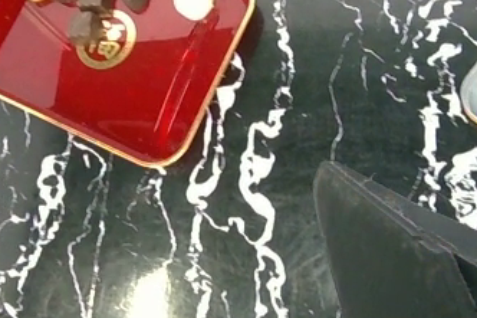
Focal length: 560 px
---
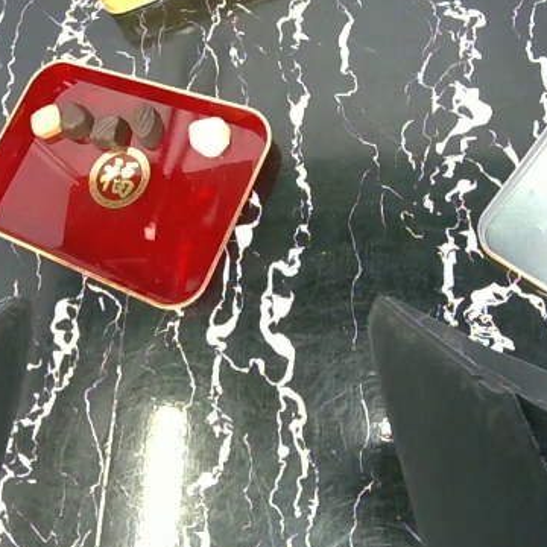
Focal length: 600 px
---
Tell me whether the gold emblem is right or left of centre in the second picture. Left.
